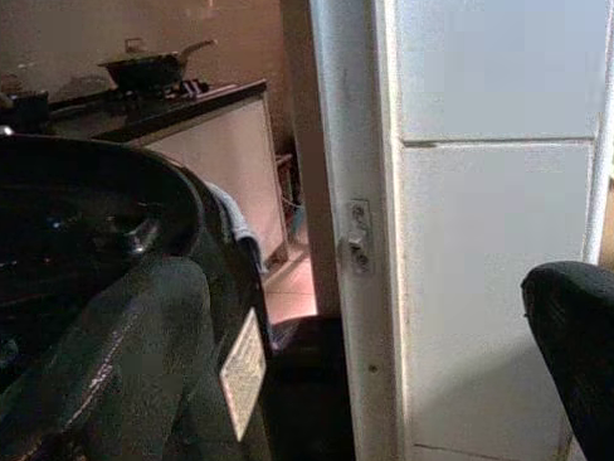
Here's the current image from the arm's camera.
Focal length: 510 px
How much distance separates the camera from the surface at <584, 260>? Use cm. Digits only.
35.0
Need depth of the surface at <127, 363> from the camera. Use cm. Digits only.
7.0
which one closer to camera, the surface at <473, 409> or the surface at <330, 178>?
surface at <330, 178>
From the viewpoint of this shot, is the surface at <59, 253> under 20 cm away? (yes/no)
no
In three-dimensional space, how far apart are the surface at <473, 409> and the surface at <127, 363>? Use cm. Digits only.
42.8
